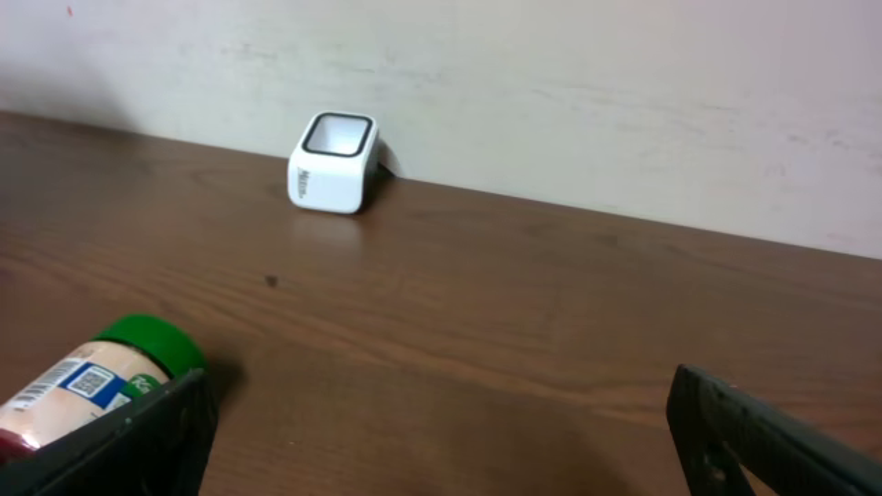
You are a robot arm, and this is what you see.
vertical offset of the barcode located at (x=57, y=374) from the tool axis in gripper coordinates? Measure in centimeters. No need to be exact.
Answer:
down by 7 centimeters
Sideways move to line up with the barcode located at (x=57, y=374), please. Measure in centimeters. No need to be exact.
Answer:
left by 18 centimeters
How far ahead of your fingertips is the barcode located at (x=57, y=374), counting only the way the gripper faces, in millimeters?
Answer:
96 millimeters
